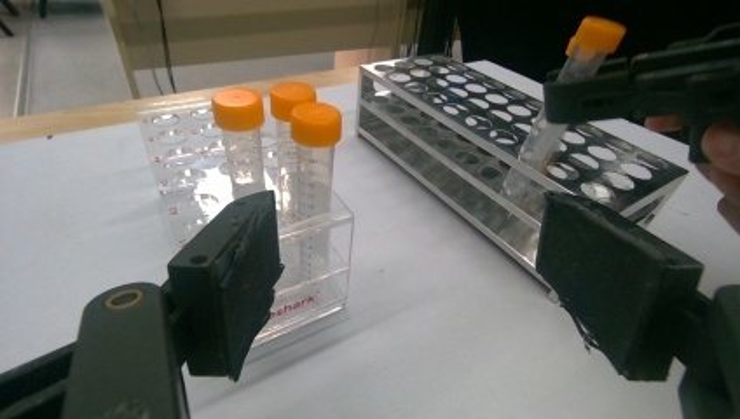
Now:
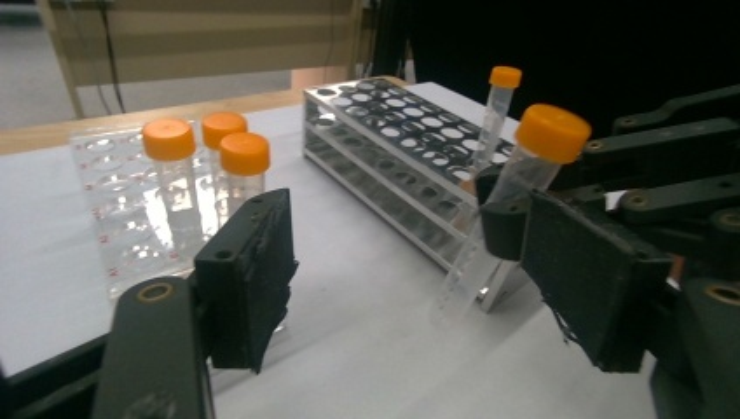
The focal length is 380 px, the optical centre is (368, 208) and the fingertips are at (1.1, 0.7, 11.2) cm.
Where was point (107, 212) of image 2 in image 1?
[174, 184]
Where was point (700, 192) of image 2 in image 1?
out of view
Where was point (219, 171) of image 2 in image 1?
[286, 144]
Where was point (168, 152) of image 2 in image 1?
[238, 122]
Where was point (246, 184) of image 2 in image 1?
[315, 157]
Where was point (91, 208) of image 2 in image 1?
[159, 181]
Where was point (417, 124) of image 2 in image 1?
[481, 101]
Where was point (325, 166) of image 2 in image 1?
[379, 145]
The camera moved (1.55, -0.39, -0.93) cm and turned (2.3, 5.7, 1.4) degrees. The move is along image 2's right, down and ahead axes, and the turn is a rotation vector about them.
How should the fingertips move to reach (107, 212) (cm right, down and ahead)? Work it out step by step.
Match in image 1: (174, 184)
Lens distortion: small, but the parallax is too slight for a reliable depth
Depth ≈ 19.2 cm
Right of the camera = (x − centre x) × depth ÷ focal length = (107 − 368) × 19.2 ÷ 380 = -13.2 cm
Down from the camera = (y − centre y) × depth ÷ focal length = (212 − 208) × 19.2 ÷ 380 = 0.2 cm
Offset = (right, down, depth) − fingertips = (-13.2, 0.2, 19.2) − (1.1, 0.7, 11.2) = (-14.3, -0.5, 8.0) cm
Between the fingers? no
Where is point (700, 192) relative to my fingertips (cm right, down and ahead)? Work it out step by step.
Match in image 1: out of view, so can't triangulate
Depth ≈ 11.0 cm
Right of the camera ≈ 9.8 cm
Down from the camera ≈ -0.5 cm
Offset = (right, down, depth) − fingertips = (9.8, -0.5, 11.0) − (1.1, 0.7, 11.2) = (8.7, -1.2, -0.2) cm
Between the fingers? no
